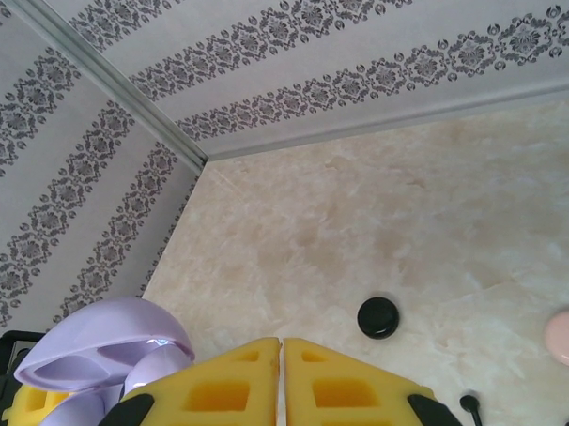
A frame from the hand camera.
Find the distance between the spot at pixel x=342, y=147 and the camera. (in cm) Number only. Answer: 64.2
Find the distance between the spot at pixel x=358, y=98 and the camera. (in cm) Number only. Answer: 62.0
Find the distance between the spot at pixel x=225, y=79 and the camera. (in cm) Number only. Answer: 67.9
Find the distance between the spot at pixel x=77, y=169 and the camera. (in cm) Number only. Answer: 70.8
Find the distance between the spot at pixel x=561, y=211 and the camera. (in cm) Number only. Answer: 39.8
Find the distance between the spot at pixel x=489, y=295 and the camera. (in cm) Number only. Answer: 39.1
